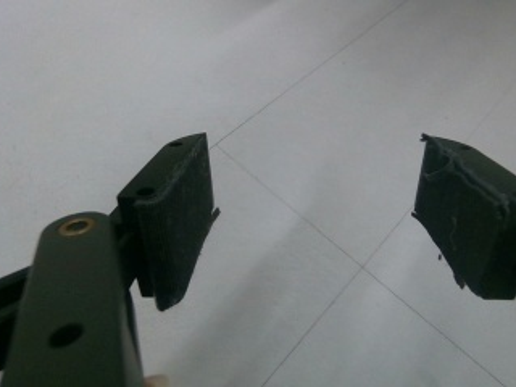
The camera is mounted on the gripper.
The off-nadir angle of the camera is 30 degrees.
